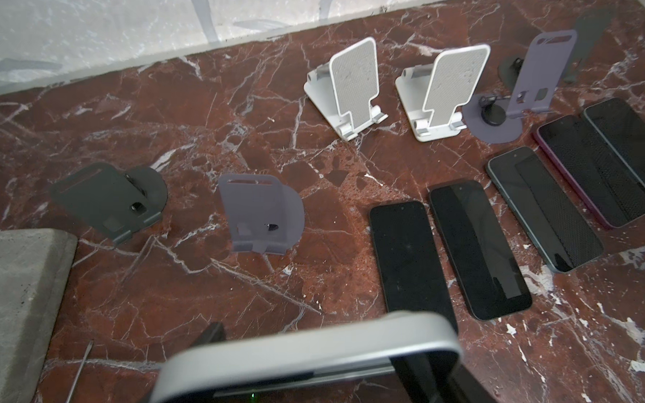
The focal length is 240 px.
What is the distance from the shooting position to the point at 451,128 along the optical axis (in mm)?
341

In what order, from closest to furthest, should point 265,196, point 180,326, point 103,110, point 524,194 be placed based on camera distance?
point 265,196 → point 180,326 → point 524,194 → point 103,110

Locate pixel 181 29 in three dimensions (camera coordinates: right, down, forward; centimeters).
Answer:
(-23.6, -26.9, 40.1)

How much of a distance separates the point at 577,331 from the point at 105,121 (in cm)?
64.5

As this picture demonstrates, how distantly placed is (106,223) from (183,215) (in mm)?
75

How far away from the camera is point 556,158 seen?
1.084 ft

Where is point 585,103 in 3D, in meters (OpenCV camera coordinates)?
(0.401, -0.140, 0.373)

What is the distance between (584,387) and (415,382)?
1.032 feet

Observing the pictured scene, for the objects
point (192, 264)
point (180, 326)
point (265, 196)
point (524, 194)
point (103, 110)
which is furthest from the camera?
point (103, 110)

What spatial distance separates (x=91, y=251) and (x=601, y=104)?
0.714 meters

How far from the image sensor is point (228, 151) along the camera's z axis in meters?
0.336

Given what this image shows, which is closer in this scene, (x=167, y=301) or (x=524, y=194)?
(x=167, y=301)

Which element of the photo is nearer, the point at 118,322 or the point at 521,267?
the point at 118,322

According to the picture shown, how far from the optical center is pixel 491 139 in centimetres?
34.7

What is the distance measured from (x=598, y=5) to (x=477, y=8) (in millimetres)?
227

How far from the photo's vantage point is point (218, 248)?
29.2 centimetres

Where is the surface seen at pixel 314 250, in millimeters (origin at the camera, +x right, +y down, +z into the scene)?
(-10, 55, 293)

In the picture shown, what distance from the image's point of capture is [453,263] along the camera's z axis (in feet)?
0.941

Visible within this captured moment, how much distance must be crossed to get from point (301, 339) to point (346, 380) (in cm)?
24.2

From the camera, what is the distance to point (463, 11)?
1.435ft

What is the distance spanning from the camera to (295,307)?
0.891 feet

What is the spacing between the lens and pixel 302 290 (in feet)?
0.912
